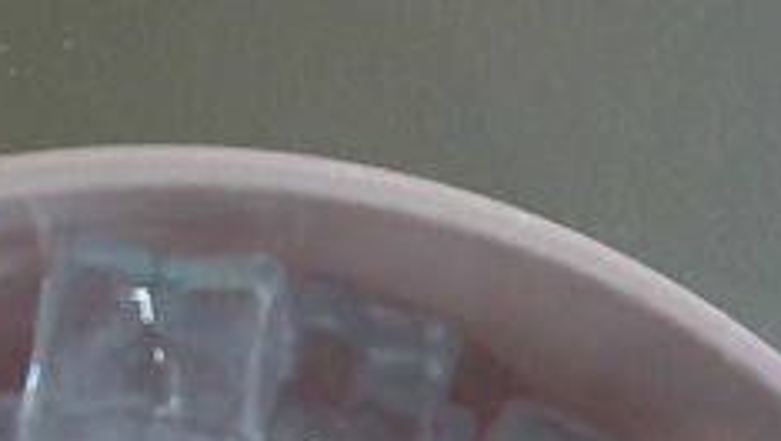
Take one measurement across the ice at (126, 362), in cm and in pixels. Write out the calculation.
Physical span ~ 2.6 cm
Edges: (36, 350), (274, 384)
Span in pixels = sqrt((274 - 36)**2 + (384 - 350)**2) = 240 px
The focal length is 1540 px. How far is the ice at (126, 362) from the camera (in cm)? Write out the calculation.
Depth = focal length * physical span / span in pixels = 1540 * 2.6 / 240 = 16.7 cm
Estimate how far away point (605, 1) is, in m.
0.260
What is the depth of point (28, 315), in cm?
16.6
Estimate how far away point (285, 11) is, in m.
0.247
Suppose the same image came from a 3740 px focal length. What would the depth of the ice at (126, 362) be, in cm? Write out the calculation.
Depth = focal length * physical span / span in pixels = 3740 * 2.6 / 240 = 40.5 cm
